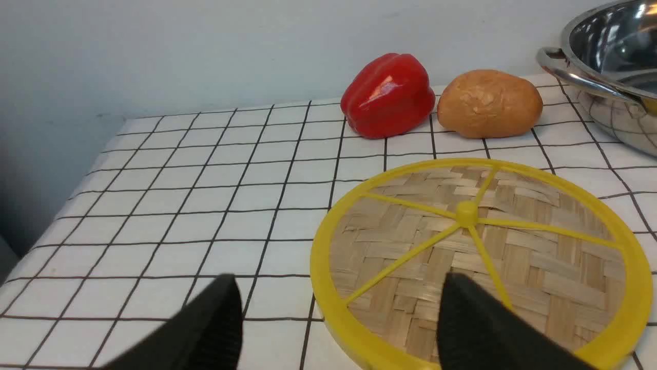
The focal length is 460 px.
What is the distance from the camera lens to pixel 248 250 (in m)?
0.370

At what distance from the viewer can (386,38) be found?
520 millimetres

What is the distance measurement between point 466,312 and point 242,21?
0.481 meters

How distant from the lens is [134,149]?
20.62 inches

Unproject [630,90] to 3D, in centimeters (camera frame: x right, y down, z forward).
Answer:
(22.2, -7.4, 34.5)

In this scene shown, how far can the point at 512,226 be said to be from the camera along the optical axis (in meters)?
0.296

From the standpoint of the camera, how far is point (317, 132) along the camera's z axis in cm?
50.4

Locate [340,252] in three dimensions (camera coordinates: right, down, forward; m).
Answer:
(0.007, 0.042, 0.313)

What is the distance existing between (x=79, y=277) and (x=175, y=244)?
0.075m

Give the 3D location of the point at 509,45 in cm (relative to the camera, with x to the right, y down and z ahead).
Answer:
(20.2, -16.4, 52.3)

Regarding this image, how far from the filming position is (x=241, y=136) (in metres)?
0.516

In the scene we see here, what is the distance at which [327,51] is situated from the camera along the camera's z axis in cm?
53.0

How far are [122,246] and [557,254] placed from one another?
13.06 inches

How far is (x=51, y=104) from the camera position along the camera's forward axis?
0.579 m

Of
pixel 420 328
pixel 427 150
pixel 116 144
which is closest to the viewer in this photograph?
pixel 420 328

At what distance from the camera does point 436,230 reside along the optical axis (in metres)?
0.306

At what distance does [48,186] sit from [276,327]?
1.693ft

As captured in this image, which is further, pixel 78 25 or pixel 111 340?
pixel 78 25

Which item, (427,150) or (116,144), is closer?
(427,150)

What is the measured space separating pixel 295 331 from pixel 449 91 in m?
0.270

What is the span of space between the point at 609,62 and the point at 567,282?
1.112 feet

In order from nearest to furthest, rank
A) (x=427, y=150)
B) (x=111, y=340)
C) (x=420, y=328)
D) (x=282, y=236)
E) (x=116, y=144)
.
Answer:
(x=420, y=328), (x=111, y=340), (x=282, y=236), (x=427, y=150), (x=116, y=144)

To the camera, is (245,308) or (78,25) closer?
(245,308)
